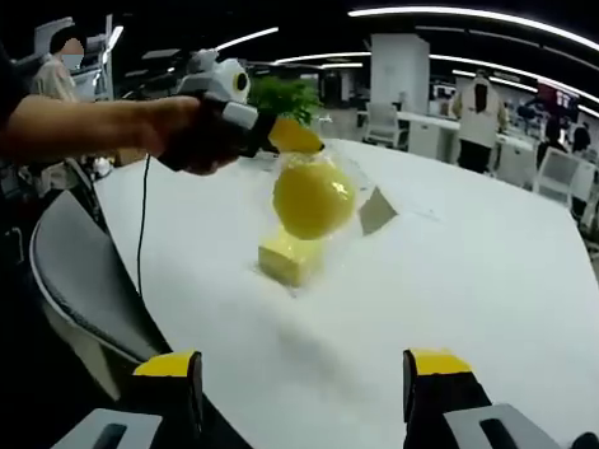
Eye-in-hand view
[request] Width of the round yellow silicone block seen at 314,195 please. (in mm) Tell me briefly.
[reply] Best guess: 75 millimeters.
